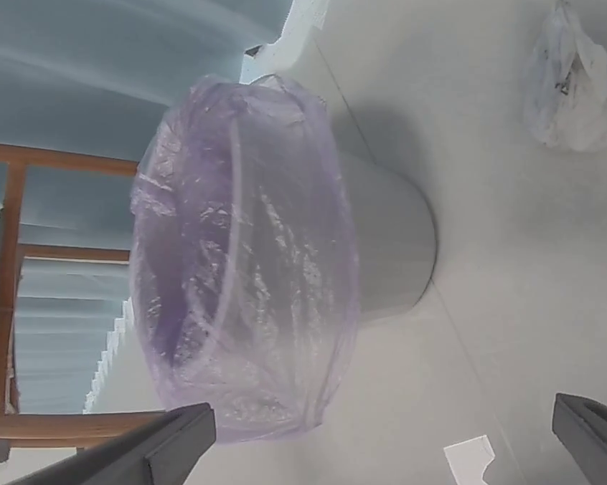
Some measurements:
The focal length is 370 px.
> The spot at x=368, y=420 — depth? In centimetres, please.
42.9 cm
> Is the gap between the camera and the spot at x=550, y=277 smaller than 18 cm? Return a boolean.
False
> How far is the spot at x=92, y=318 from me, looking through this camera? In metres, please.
1.295 m
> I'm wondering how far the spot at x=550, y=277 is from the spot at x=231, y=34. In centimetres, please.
62.1 cm
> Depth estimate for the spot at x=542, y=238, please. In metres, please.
0.283 m
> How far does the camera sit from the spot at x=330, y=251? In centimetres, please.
23.7 cm
